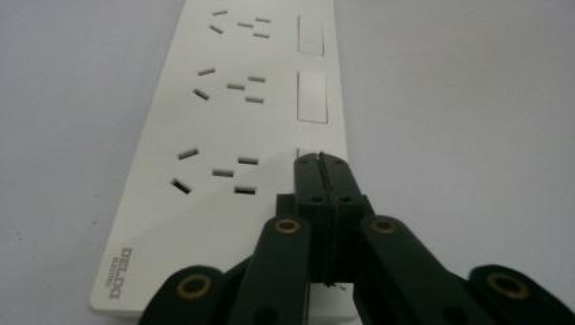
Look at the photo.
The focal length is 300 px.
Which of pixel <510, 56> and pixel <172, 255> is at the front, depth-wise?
pixel <172, 255>
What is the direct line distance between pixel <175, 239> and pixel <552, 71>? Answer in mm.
288
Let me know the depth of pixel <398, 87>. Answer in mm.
188
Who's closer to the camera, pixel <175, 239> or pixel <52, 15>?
pixel <175, 239>
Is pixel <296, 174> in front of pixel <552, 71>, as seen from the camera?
Yes
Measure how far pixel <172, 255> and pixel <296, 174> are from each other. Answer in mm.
49
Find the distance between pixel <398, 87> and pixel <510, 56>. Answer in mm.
113
